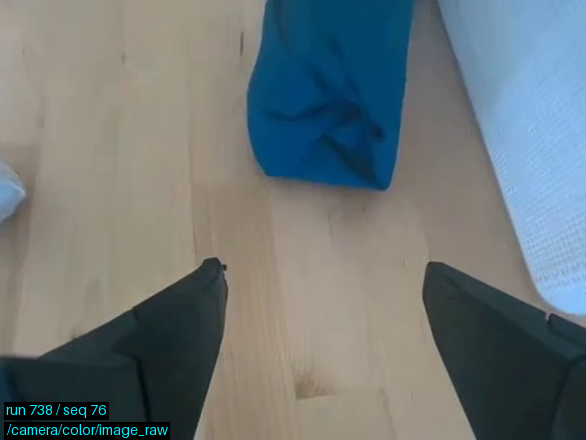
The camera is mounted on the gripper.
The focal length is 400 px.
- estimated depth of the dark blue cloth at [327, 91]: 8.2 in
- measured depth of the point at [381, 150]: 8.7 in
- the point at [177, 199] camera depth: 9.5 in
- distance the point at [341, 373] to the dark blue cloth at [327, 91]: 5.8 in
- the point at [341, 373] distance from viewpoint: 8.1 in
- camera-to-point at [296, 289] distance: 8.8 in
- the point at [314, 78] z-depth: 8.1 in
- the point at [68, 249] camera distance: 8.7 in
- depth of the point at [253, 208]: 9.6 in
